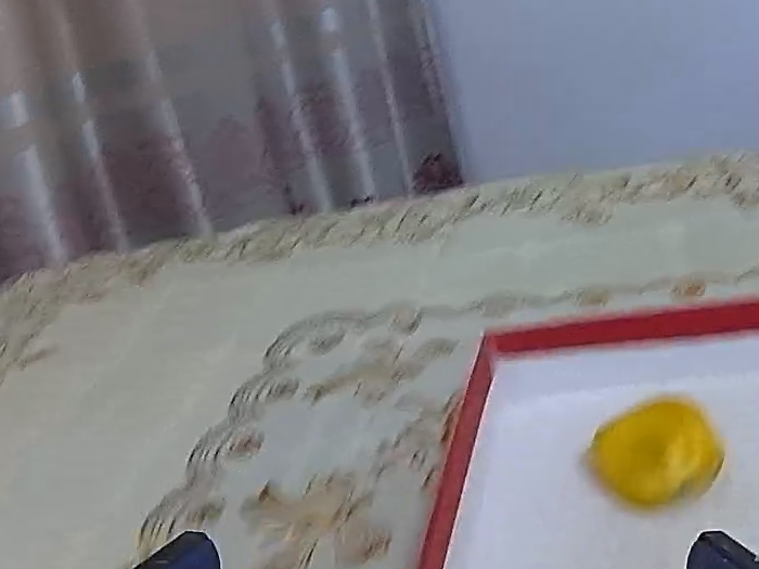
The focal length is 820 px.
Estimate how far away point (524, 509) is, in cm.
29.2
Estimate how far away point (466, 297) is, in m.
0.481
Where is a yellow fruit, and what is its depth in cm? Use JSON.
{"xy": [657, 451], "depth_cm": 27.2}
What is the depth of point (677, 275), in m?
0.451
